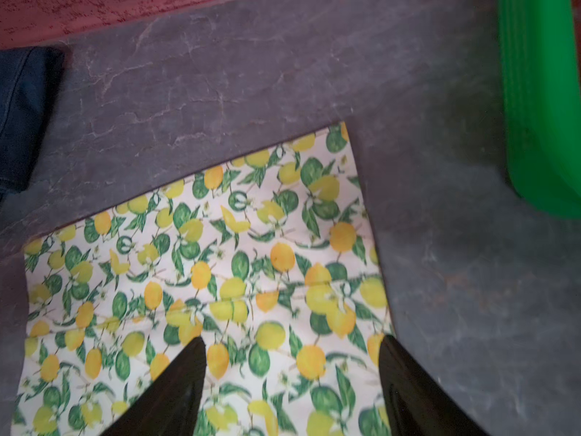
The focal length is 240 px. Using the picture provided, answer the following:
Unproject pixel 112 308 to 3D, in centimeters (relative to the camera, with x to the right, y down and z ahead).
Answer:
(-17.8, 8.4, 24.4)

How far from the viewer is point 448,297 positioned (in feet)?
0.610

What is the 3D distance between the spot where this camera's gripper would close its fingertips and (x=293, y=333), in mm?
109

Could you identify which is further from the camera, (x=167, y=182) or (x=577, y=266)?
(x=167, y=182)

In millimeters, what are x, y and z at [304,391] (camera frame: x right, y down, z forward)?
(10, 123, 190)

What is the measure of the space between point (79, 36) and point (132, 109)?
165 mm

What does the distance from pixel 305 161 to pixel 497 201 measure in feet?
0.504

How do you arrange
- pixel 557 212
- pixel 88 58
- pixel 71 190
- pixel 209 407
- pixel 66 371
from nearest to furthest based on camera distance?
pixel 557 212, pixel 209 407, pixel 66 371, pixel 71 190, pixel 88 58

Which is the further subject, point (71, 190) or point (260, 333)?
point (71, 190)

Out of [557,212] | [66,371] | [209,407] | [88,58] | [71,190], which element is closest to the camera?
[557,212]

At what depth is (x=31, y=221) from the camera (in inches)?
11.42

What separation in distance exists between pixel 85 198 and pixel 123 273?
10.3 centimetres

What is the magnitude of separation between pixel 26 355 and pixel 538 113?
1.480 ft

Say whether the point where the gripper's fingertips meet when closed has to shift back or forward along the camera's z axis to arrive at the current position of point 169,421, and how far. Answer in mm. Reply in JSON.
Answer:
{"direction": "back", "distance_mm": 21}

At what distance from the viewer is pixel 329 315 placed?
199mm

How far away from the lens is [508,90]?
18.2 cm

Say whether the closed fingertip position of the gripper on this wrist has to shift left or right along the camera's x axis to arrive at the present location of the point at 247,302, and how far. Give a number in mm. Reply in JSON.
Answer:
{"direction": "left", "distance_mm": 35}

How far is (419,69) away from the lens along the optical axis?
22.1cm

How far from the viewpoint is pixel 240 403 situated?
19.8 centimetres

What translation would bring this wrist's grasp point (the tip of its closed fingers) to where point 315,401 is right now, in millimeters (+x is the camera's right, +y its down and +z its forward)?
(20, 80, 91)

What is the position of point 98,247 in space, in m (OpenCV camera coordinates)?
(-0.205, 0.029, 0.260)

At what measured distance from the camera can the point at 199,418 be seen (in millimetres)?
201

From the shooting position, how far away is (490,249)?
18.5 centimetres

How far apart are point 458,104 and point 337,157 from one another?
4.37 inches

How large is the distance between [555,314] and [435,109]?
0.165 meters

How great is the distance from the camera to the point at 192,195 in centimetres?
24.0

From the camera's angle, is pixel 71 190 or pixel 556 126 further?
pixel 71 190
